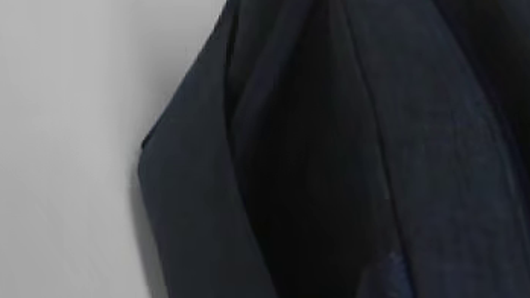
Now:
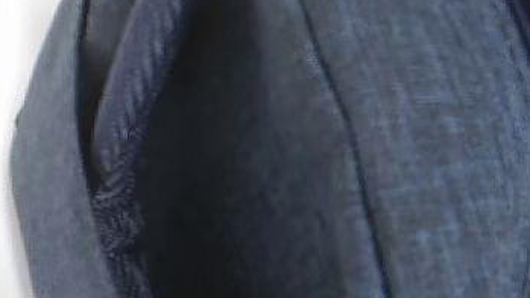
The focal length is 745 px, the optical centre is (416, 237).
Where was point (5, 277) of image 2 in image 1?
[108, 238]
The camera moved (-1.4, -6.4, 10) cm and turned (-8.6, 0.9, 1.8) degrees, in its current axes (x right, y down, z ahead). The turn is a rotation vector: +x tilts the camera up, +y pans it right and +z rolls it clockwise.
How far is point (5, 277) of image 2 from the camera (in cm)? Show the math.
Match in image 1: (108, 238)
Lens distortion: small
With the camera's turn undone = (108, 238) rotated by (8.6, -0.9, -1.8) degrees = (89, 135)
Parallax in y = 135 − 277 = -142 px
Pixels from centre = 135 − 237 = -102 px
Depth = (focal length × move down − pixels from centre × move ahead) / parallax = (745 × (-6.4) − (-102) × 10) / (-142) = (-4768 − (-1020)) / (-142) = -3748 / (-142) = 26.4 cm
